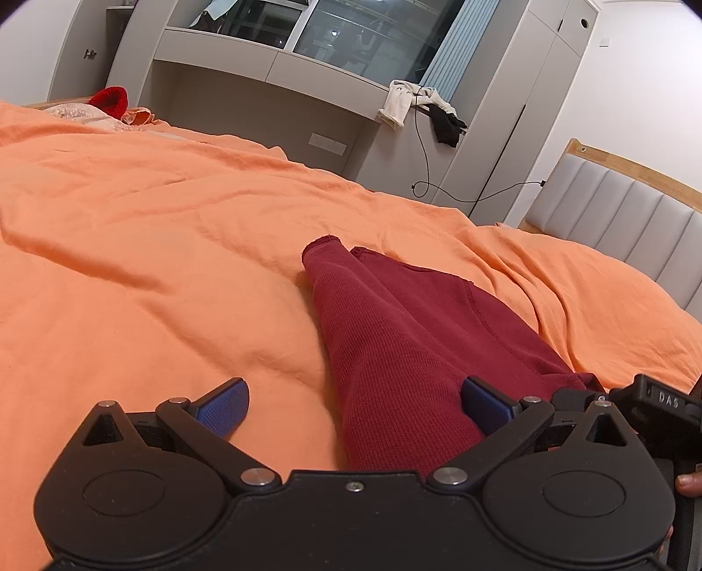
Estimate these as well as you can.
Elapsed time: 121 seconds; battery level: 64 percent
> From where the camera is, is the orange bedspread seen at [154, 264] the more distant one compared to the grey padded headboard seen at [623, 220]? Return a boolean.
False
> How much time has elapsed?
121 seconds have elapsed.
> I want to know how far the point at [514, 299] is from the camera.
42.9 centimetres
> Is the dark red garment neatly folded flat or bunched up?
The dark red garment is bunched up.
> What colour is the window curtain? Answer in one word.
Blue
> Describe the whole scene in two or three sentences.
A black gripper is over a bed with an orange cover, and a dark red garment lies at its jaws. A padded headboard is on the right. Behind the bed are tall pale cabinets and a window with a ledge, with some light and dark cloth hanging near its corner.
